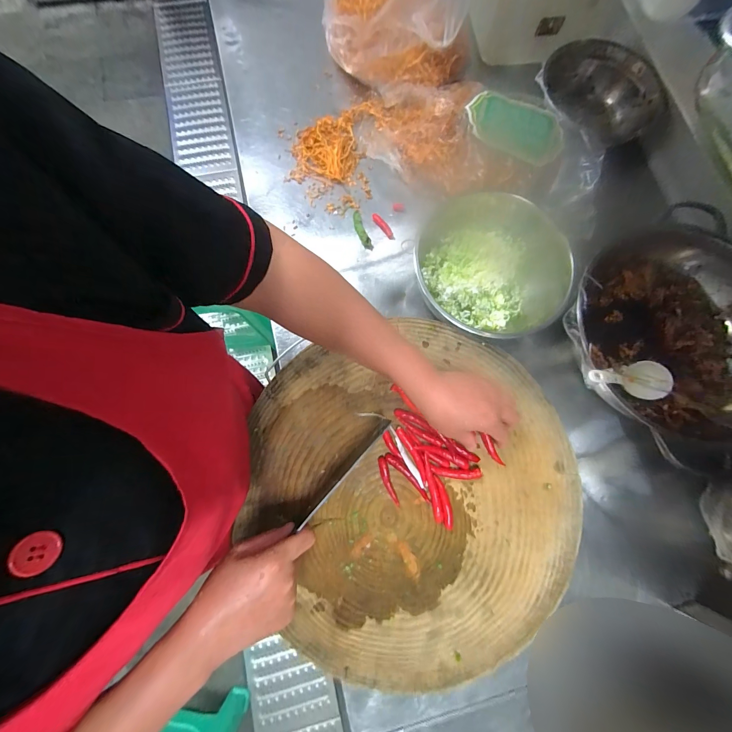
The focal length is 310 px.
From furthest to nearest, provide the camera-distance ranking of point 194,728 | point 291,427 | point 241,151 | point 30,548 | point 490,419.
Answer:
1. point 194,728
2. point 241,151
3. point 291,427
4. point 490,419
5. point 30,548

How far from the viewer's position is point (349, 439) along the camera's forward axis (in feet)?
1.433

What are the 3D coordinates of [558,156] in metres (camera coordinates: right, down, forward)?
(0.332, -0.361, 0.540)

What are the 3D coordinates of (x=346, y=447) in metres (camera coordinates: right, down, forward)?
(-0.027, 0.113, 0.434)

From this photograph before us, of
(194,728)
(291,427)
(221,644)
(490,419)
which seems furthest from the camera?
(194,728)

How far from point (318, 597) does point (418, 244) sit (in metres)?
0.561

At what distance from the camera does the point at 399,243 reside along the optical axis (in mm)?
579

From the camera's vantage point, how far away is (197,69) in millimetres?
1854

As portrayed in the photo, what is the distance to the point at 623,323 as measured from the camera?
56.2 cm

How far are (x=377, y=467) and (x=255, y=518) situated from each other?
17.1 cm

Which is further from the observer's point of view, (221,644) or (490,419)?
(490,419)

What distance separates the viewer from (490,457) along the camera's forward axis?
1.416 ft

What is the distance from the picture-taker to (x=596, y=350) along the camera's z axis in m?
0.532

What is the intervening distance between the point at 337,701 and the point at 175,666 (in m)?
1.269

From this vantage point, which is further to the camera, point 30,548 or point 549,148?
point 549,148

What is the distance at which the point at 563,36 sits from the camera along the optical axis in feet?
2.074

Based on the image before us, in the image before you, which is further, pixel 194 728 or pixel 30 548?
pixel 194 728

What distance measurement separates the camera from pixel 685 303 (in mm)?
554

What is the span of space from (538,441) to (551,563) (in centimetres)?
15.5

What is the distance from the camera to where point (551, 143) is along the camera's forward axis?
0.544m

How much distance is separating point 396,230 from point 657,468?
641 millimetres

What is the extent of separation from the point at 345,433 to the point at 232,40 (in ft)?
3.045

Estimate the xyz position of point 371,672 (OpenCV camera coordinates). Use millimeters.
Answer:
(7, 363, 371)
